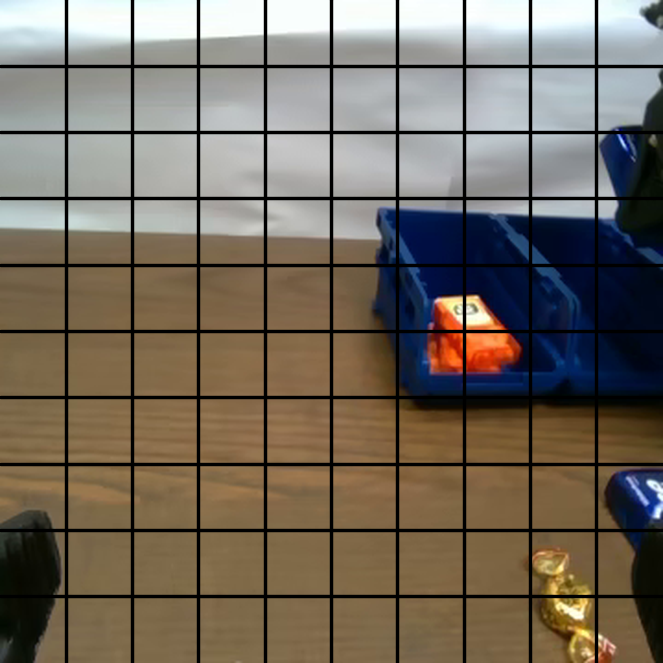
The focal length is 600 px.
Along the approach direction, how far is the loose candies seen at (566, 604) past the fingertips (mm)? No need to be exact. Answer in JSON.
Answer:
{"result_mm": 123}
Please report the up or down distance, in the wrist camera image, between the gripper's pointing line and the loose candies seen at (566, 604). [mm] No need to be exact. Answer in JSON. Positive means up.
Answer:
{"up_mm": -158}
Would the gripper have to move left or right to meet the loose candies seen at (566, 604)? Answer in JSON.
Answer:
{"result": "right"}
